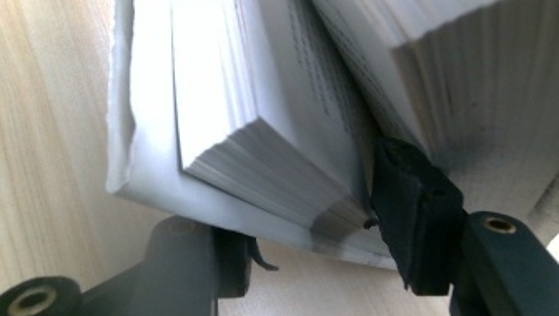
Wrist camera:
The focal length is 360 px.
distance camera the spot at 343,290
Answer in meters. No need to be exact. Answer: Roughly 0.20 m.
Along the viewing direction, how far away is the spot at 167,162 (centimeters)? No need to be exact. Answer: Roughly 6 cm from the viewpoint.
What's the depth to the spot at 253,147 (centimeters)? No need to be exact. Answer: The camera is 6 cm from the spot at 253,147.
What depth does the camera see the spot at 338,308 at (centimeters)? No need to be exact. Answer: About 20 cm.
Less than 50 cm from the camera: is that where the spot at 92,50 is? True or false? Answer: true
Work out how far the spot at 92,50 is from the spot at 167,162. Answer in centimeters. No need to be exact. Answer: approx 17 cm
